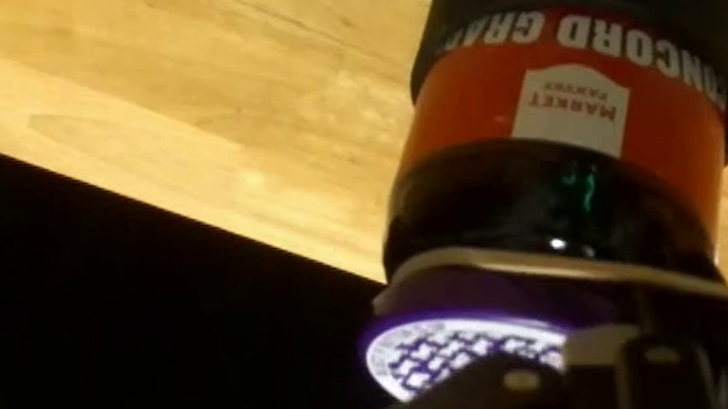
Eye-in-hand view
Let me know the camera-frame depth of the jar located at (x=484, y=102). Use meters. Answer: Looks like 0.188 m.
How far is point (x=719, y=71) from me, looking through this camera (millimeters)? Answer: I'd estimate 198 mm.
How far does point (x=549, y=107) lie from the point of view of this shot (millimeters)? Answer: About 182 mm from the camera.
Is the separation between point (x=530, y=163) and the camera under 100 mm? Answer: nope
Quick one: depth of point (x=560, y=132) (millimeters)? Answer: That's 179 mm.
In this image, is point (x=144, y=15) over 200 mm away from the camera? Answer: yep
